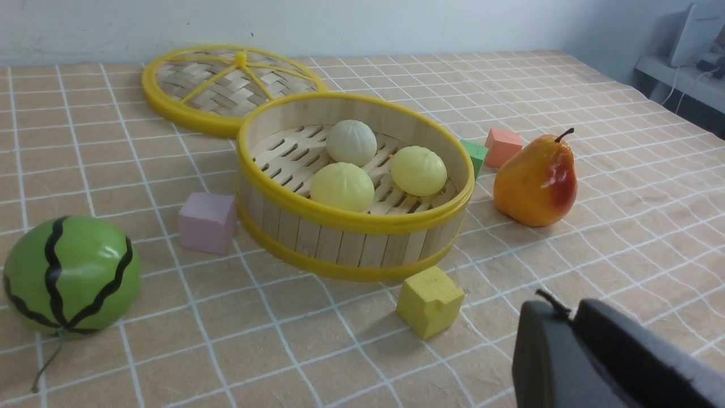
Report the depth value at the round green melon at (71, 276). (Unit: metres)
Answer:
The round green melon at (71, 276) has a depth from the camera of 0.292 metres.
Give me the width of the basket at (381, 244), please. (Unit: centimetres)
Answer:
The real-world width of the basket at (381, 244) is close to 19.0 centimetres.
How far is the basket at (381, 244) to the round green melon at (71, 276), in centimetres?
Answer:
Straight-line distance, the basket at (381, 244) to the round green melon at (71, 276): 21.2 centimetres.
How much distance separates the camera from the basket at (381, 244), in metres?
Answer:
From the lens, the basket at (381, 244) is about 0.405 metres away.
